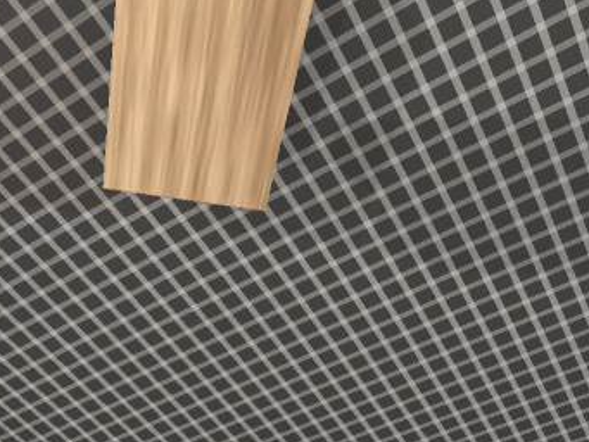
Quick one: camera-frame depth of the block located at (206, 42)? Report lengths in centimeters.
18.8
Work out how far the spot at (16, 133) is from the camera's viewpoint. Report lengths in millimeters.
232
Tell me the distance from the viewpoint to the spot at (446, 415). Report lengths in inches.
12.4
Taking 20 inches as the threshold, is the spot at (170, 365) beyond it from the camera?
No.
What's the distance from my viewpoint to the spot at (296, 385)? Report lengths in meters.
0.300
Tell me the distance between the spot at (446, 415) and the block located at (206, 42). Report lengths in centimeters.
19.8
